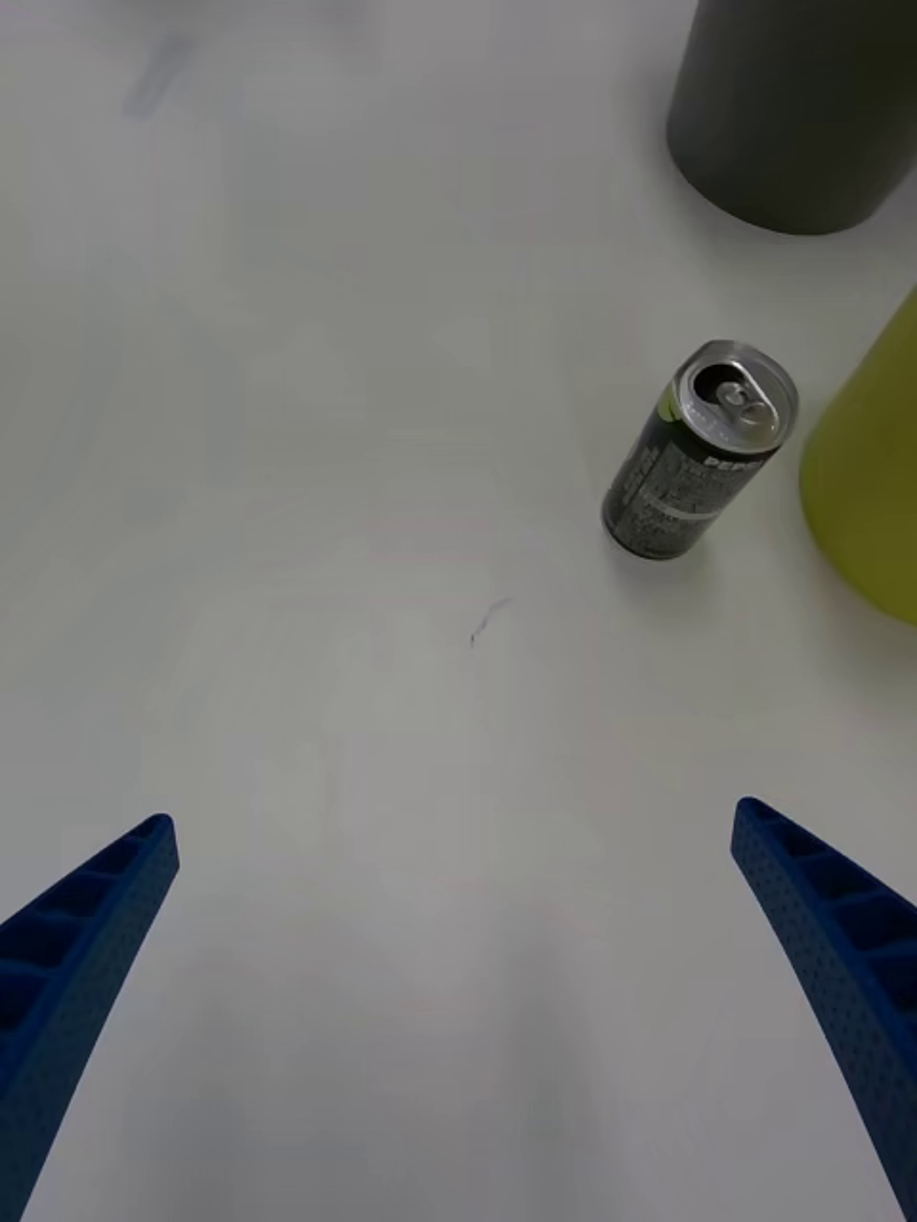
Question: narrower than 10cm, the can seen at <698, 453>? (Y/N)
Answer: Y

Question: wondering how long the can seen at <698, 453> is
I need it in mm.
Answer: Estimated 110mm.

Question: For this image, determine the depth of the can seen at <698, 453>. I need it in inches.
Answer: It's roughly 11.5in from the lens.

